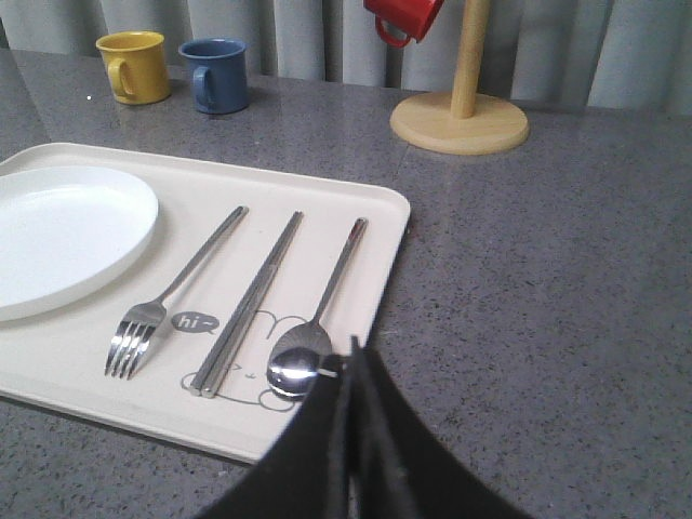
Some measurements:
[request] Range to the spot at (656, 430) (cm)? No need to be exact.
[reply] The spot at (656, 430) sits about 28 centimetres away.
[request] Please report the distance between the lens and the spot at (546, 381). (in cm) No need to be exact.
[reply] About 31 centimetres.
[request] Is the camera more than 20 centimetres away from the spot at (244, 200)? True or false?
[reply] True.
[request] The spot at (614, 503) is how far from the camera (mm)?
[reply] 249 millimetres, roughly.
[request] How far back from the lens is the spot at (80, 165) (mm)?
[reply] About 505 millimetres from the camera.
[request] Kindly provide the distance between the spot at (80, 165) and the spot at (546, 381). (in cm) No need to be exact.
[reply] Straight line: 44 centimetres.
